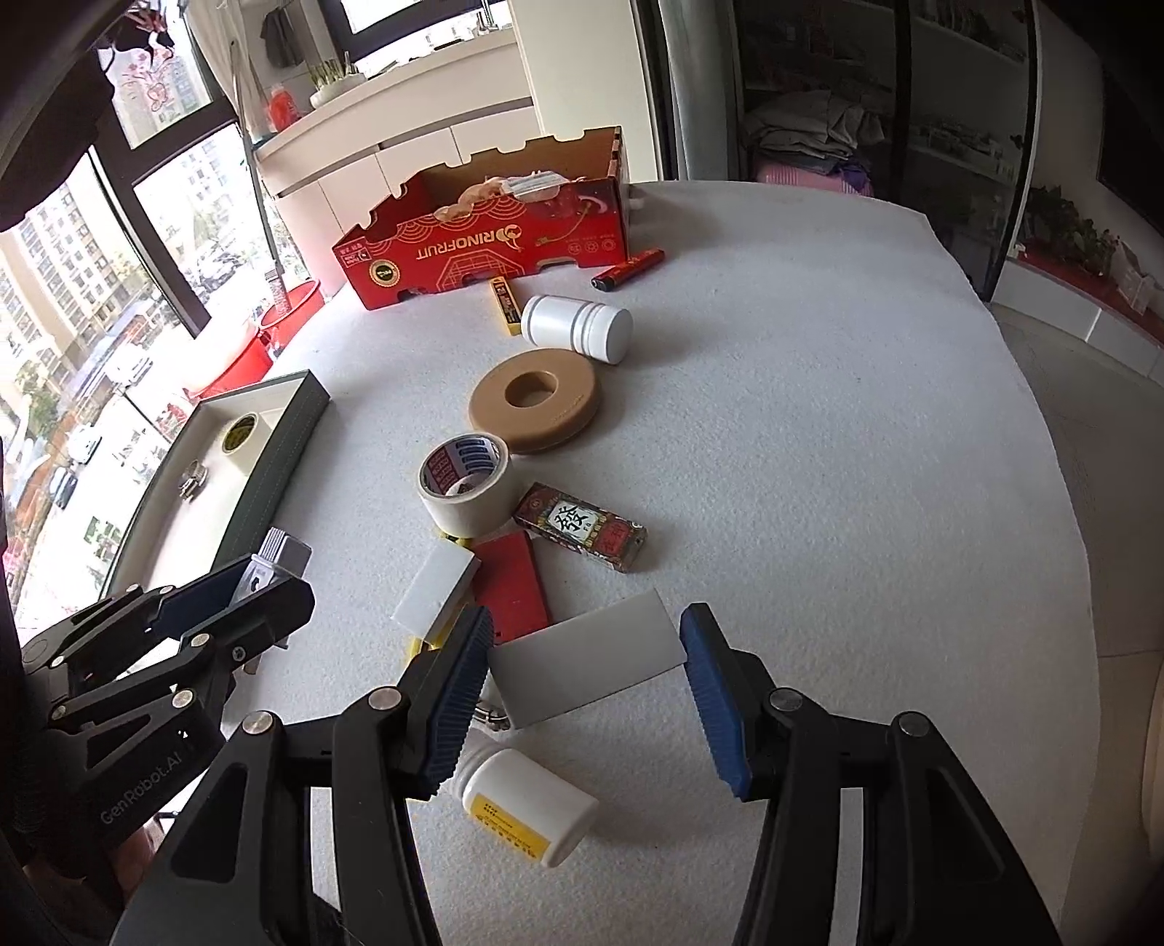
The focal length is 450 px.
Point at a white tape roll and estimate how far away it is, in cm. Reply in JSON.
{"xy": [463, 461], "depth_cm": 24.8}
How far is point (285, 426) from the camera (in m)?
0.285
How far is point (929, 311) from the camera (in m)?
0.277
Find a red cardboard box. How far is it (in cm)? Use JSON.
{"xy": [406, 251], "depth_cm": 35.5}
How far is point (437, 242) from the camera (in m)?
0.348
